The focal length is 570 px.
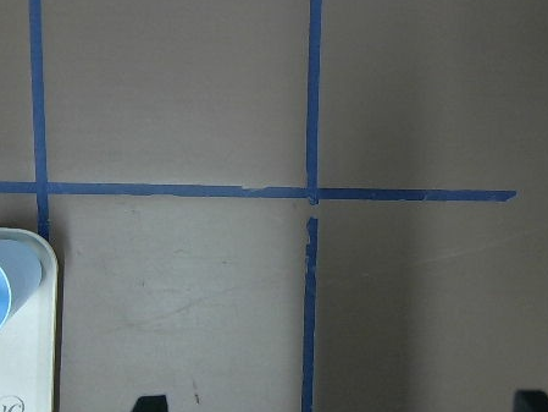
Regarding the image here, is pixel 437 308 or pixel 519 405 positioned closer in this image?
pixel 519 405

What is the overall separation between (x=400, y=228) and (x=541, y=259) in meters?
0.135

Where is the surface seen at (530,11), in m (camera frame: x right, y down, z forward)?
(0.225, -0.171, 0.488)

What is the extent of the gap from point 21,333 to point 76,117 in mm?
202

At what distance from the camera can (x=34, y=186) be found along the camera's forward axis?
1.670ft

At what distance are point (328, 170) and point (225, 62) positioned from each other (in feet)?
0.430

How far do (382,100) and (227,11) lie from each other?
0.511ft

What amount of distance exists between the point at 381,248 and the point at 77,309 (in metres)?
0.283

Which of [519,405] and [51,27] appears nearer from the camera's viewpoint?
[519,405]

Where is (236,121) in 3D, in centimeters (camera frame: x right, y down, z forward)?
(-3.3, -7.5, 50.1)

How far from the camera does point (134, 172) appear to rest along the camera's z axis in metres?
0.507

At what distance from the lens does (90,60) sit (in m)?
0.495

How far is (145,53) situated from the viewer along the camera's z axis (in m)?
0.494

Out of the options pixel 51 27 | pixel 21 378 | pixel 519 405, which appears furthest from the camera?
pixel 21 378

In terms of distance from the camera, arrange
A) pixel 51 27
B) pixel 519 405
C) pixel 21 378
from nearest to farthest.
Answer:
pixel 519 405, pixel 51 27, pixel 21 378

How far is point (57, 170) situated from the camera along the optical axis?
507 mm

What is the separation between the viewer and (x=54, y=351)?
0.521 m

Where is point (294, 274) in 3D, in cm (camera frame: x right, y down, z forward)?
(1.9, 6.3, 51.9)

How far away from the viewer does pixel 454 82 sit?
49.7cm

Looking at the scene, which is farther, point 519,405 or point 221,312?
point 221,312

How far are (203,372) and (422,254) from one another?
0.757 ft

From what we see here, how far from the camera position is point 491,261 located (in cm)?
51.7

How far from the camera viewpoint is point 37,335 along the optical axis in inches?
20.64
